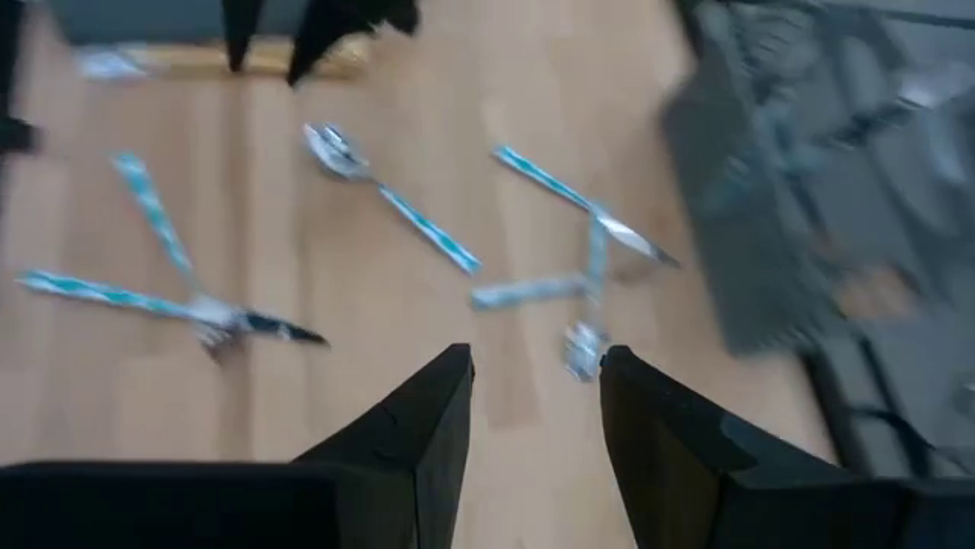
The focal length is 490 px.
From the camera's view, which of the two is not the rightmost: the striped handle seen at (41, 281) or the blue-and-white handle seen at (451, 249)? the striped handle
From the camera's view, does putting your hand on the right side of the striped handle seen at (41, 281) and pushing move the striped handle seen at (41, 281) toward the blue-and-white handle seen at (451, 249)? no
